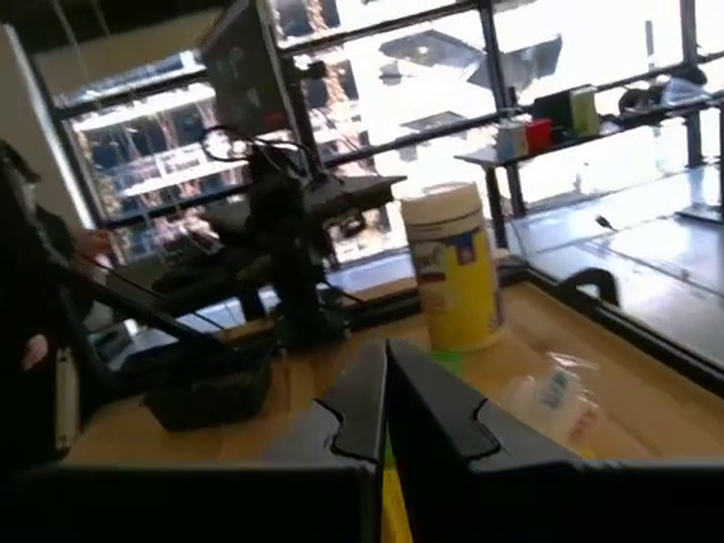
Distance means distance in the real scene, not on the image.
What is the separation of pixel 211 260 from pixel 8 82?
2517mm

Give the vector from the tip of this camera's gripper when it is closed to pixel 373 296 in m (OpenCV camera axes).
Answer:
(0.012, 0.025, 0.750)

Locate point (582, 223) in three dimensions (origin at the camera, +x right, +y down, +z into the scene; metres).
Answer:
(1.520, -0.327, 3.435)

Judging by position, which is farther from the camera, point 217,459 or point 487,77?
point 487,77

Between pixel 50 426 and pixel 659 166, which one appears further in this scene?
pixel 659 166

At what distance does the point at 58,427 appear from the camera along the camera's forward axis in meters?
0.670

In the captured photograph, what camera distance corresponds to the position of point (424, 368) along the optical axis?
8.8cm

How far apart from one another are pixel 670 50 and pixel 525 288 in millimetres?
3787

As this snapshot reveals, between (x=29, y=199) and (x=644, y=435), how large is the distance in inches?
31.53

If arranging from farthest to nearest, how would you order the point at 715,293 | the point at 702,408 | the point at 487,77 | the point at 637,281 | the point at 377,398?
the point at 487,77 > the point at 637,281 > the point at 715,293 > the point at 702,408 > the point at 377,398

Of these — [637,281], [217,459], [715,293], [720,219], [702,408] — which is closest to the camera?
[702,408]

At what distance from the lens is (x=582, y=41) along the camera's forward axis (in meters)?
3.544

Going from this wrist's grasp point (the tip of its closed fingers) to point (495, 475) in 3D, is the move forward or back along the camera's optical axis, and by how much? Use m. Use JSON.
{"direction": "back", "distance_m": 0.057}

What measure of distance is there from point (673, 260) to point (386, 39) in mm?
2306

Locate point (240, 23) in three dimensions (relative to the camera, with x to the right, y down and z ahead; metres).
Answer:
(-0.293, -0.597, 1.171)

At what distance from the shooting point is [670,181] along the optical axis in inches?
145.03

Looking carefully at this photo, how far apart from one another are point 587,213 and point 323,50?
2.211 m

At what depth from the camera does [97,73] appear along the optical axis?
296.2 cm

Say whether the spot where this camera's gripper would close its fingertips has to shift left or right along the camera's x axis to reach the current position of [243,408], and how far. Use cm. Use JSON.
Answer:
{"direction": "left", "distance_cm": 15.6}

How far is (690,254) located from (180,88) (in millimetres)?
3164

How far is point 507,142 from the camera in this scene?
227.3 centimetres

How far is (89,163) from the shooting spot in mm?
3202

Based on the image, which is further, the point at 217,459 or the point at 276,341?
the point at 276,341

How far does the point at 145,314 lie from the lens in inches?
28.93

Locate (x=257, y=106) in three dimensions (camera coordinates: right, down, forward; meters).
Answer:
(-0.269, -0.423, 1.249)

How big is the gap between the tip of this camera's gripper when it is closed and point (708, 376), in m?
0.483

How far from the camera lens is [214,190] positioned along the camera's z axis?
3.347m
